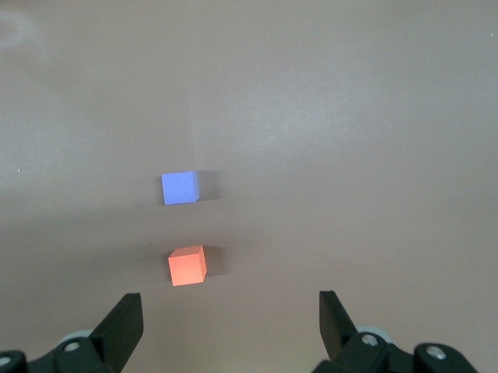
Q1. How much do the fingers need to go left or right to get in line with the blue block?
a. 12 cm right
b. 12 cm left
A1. b. 12 cm left

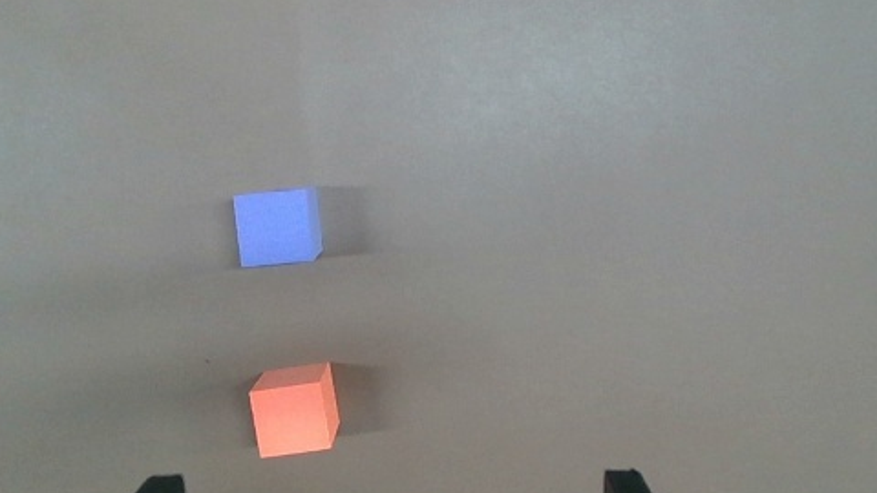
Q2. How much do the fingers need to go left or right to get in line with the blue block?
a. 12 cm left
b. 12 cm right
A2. a. 12 cm left

